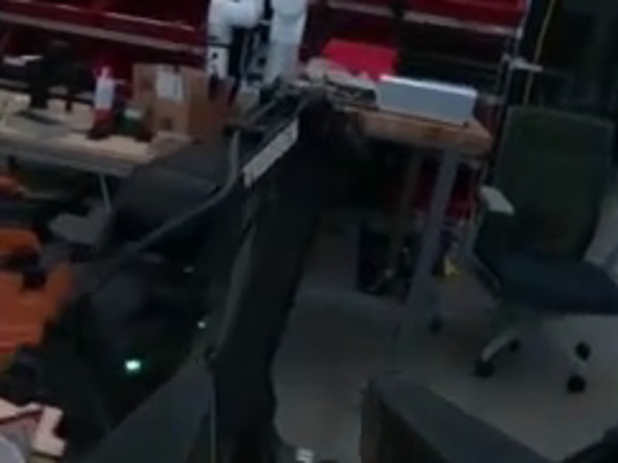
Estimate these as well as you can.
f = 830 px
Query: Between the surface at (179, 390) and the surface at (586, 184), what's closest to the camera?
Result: the surface at (179, 390)
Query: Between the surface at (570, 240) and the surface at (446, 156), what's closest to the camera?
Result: the surface at (446, 156)
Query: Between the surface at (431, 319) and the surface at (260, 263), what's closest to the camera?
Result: the surface at (260, 263)
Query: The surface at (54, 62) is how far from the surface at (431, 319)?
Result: 1.96 metres
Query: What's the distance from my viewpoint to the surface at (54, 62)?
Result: 3.25 metres
